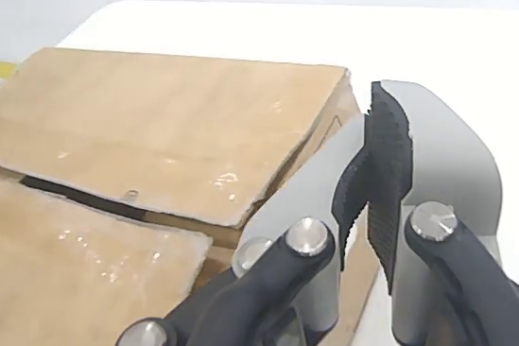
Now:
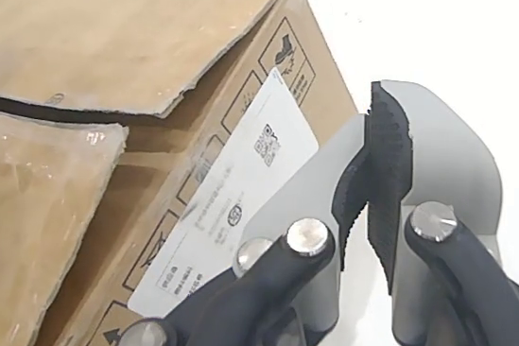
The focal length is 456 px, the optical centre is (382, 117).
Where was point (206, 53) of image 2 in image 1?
[268, 156]
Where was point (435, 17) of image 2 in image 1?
[463, 98]
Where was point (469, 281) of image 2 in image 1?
on the gripper
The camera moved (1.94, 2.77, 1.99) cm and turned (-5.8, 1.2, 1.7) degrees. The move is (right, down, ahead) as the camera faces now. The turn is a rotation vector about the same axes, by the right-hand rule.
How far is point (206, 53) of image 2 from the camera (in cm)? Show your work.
Match in image 1: (268, 156)
Lens distortion: small
Corrected for the turn = (268, 156) rotated by (5.8, -1.2, -1.7) degrees = (259, 113)
Shift in y = 113 − 53 = 60 px
Pixels from centre = 113 − 117 = -4 px
Depth = (focal length × move down − pixels from centre × move ahead) ÷ shift = (456 × 2.77 − (-4) × 1.99) ÷ 60 = (1263.12 − (-7.96)) ÷ 60 = 1271.08 ÷ 60 = 21.2 cm
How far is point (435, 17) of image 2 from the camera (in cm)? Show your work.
Match in image 1: (463, 98)
Lens distortion: small
Corrected for the turn = (463, 98) rotated by (5.8, -1.2, -1.7) degrees = (453, 49)
Shift in y = 49 − 17 = 32 px
Pixels from centre = 49 − 117 = -68 px
Depth = (focal length × move down − pixels from centre × move ahead) ÷ shift = (456 × 2.77 − (-68) × 1.99) ÷ 32 = (1263.12 − (-135.32)) ÷ 32 = 1398.44 ÷ 32 = 43.7 cm
